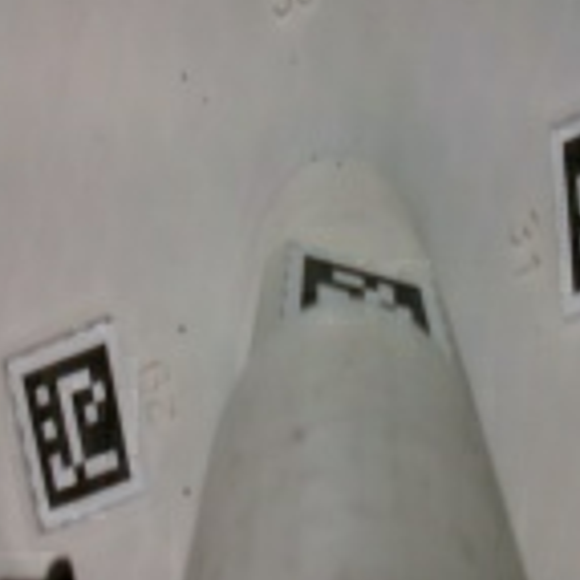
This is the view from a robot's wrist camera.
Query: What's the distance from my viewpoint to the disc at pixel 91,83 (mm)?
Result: About 139 mm.
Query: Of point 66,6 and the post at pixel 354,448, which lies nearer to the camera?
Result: The post at pixel 354,448.
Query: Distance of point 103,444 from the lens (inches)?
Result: 6.0 in or so.
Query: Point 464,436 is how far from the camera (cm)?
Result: Looks like 7.2 cm.
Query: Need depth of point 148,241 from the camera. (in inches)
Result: Roughly 5.7 in.
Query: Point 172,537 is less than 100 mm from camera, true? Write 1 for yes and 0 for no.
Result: 0
